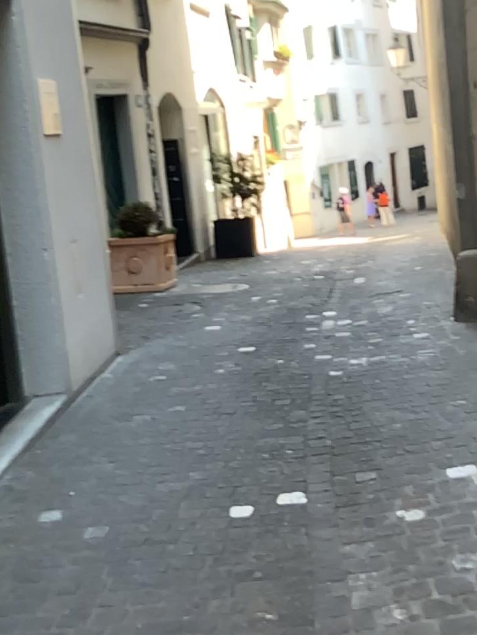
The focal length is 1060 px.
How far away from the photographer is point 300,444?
459 cm

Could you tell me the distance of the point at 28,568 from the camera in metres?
3.56

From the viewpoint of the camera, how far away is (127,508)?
4.01 meters

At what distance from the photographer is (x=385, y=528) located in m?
3.53

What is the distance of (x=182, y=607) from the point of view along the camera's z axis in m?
3.14

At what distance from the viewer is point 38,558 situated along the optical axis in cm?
363
